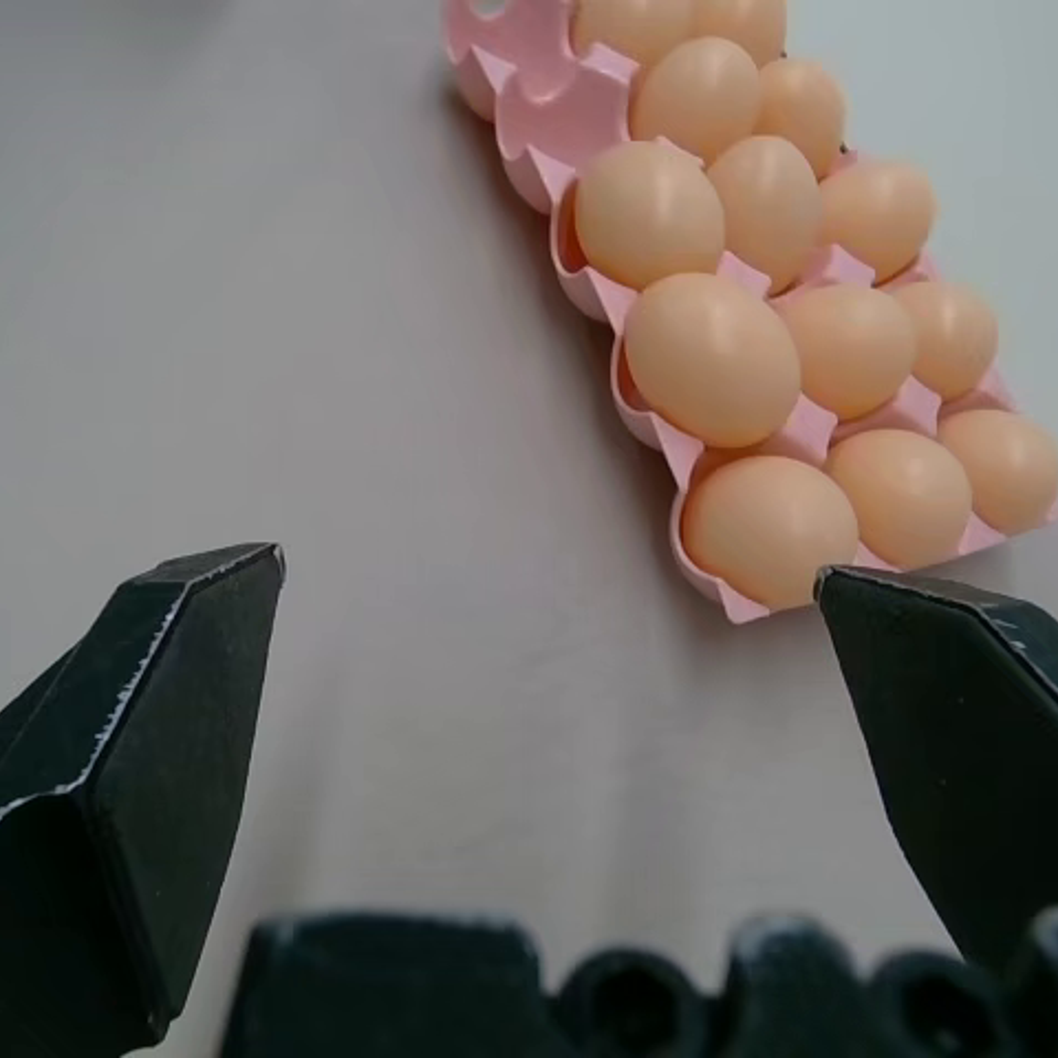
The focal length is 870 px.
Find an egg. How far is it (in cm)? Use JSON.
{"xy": [713, 362], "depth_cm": 20.8}
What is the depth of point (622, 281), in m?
0.23
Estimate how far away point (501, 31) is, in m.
0.28
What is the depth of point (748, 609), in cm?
20.5
